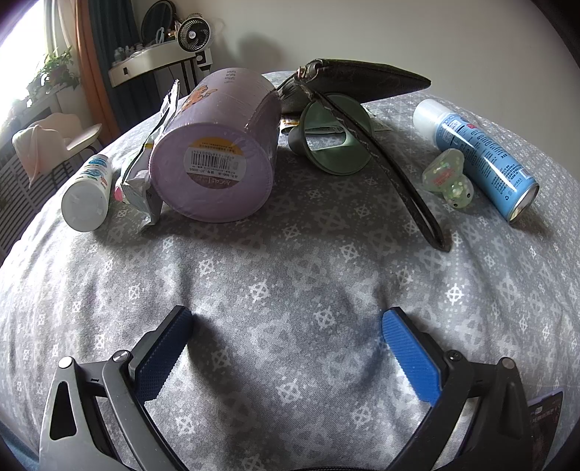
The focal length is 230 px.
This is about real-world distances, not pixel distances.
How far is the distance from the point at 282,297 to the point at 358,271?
51 mm

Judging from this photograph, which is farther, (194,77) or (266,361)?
(194,77)

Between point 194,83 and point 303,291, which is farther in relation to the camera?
point 194,83

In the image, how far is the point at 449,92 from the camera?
0.766 m

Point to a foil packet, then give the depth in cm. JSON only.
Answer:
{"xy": [144, 181], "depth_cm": 14.4}

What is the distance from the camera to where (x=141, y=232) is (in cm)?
17.2

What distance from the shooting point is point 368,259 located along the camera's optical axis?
144mm

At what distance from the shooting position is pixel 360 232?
15.8 cm

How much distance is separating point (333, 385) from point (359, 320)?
4.1cm

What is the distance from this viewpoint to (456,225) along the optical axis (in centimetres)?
15.7

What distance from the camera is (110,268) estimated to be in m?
0.150

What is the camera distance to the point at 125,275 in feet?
0.475

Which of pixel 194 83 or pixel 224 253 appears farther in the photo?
pixel 194 83

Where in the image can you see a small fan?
(192, 32)

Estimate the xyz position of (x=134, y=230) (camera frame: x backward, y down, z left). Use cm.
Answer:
(-17.4, -0.6, 14.3)

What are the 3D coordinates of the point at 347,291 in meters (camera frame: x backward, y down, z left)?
(-0.132, 0.034, -0.035)

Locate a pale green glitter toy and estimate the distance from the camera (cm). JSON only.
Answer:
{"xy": [447, 178], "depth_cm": 16.5}

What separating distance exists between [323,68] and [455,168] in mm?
140

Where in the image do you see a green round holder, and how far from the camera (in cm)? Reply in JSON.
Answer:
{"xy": [336, 144], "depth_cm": 23.4}

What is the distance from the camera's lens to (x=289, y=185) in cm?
19.6

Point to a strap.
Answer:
[394,171]

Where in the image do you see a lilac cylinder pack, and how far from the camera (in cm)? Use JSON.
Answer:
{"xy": [214, 159], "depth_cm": 12.4}
